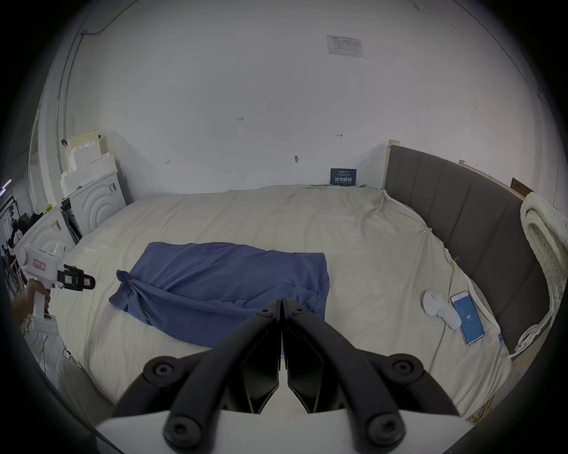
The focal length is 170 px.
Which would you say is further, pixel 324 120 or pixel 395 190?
pixel 324 120

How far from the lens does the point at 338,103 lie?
2.633ft

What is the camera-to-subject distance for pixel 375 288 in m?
0.360

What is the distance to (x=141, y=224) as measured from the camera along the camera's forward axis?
707 millimetres

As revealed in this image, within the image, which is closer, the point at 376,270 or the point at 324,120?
the point at 376,270

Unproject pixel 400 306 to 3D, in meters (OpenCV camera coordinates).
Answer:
(0.271, 0.183, 0.303)

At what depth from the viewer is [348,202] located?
77.6cm

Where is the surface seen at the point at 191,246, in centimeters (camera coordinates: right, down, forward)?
(-31.9, 6.7, 51.7)

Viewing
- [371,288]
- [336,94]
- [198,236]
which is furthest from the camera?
[336,94]

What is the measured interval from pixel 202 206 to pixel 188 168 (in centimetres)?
45.8

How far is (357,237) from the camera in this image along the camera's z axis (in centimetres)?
53.6

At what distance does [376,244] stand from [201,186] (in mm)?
1179

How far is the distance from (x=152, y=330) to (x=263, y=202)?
0.699 meters

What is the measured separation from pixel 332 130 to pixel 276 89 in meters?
0.430

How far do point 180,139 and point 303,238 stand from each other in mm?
1132

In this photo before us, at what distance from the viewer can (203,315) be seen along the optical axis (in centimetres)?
31.6

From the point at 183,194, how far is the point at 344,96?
4.394 feet

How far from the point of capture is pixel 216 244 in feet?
1.719

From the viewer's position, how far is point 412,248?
448 mm

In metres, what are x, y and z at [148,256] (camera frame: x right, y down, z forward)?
(-0.505, 0.107, 0.484)

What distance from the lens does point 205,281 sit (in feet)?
1.312

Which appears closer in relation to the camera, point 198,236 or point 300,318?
point 300,318

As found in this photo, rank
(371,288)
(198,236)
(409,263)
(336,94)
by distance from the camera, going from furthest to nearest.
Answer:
(336,94), (198,236), (409,263), (371,288)
